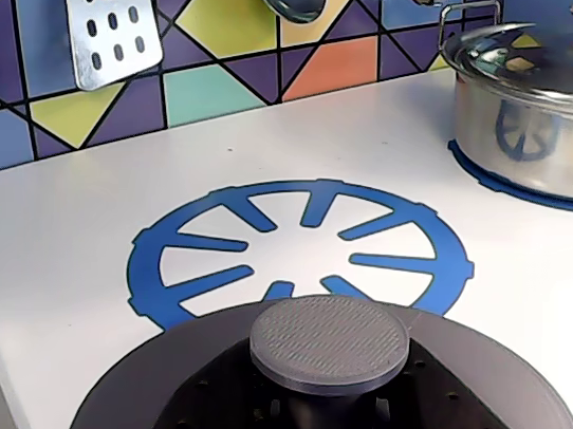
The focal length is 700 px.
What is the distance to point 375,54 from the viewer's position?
325 mm

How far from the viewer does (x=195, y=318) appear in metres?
0.16

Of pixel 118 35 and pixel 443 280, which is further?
pixel 118 35

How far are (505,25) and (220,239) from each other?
146 mm

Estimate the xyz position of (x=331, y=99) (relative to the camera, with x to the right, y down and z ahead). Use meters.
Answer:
(0.020, -0.052, 0.315)

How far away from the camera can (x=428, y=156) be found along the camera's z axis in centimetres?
25.1

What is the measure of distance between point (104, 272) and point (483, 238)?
0.11 m

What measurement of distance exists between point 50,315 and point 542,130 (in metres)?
0.15

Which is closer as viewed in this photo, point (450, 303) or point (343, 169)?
point (450, 303)

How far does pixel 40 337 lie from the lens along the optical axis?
6.29 inches

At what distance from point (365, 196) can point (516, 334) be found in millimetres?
81

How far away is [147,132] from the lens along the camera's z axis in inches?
11.12

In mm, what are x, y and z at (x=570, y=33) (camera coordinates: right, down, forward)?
(103, -66, 242)

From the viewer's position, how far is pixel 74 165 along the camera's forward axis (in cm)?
25.5

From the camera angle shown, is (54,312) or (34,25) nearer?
(54,312)

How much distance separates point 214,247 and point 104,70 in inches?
3.43

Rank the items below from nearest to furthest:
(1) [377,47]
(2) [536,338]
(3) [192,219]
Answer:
(2) [536,338]
(3) [192,219]
(1) [377,47]

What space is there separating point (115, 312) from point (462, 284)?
0.283ft

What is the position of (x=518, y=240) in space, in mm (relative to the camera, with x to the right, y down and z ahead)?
(66, 7, 193)

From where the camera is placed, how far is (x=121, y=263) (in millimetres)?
189

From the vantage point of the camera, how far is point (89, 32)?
0.24 m

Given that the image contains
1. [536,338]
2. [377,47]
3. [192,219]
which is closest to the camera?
[536,338]

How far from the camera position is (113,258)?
0.629ft
